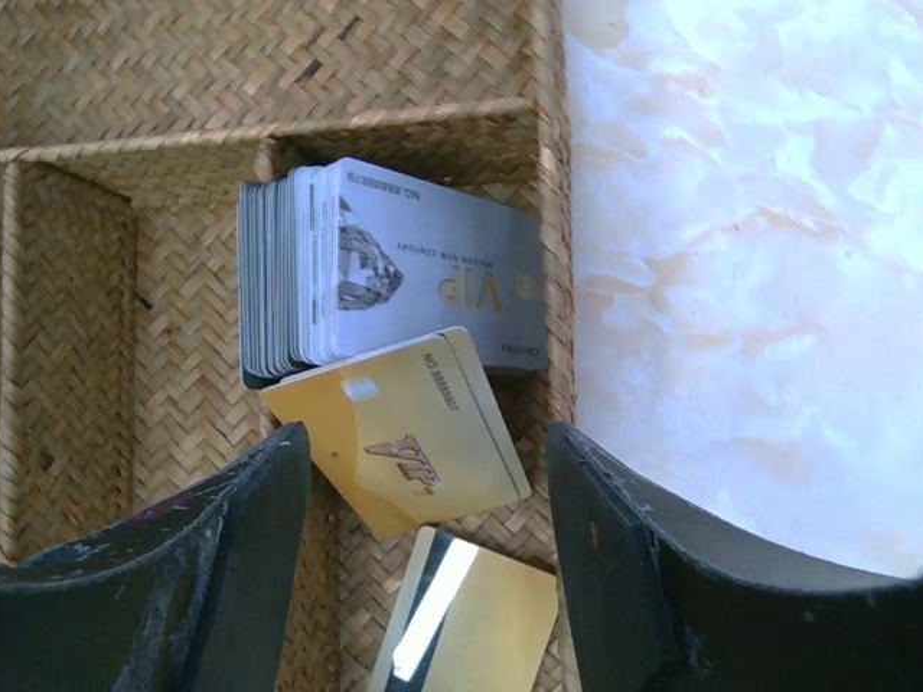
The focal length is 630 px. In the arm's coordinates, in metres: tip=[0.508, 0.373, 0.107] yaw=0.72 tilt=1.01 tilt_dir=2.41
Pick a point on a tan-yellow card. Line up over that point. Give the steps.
Tan-yellow card: at (476, 609)
Going straight down, the gripper lands at: (453, 434)
Gap right in the image ≈ 0.003 m
Gap up in the image ≈ -0.061 m
Image right, in the arm's axes = (cos(yaw), sin(yaw)) = (cos(0.72), sin(0.72)) = (0.752, 0.659)
Image up, in the arm's axes = (-sin(yaw), cos(yaw)) = (-0.659, 0.752)
Move = gap right · image right + gap up · image up = 0.003 · (0.752, 0.659) + (-0.061) · (-0.659, 0.752) = (0.042, -0.044) m
Goal = tip + move = (0.508, 0.373) + (0.042, -0.044) = (0.550, 0.329) m
Distance to move = √(0.042² + (-0.044)²) = 0.061 m
Lined up before the move (within 0.02 m)? 0.061 ≥ 0.02, so no
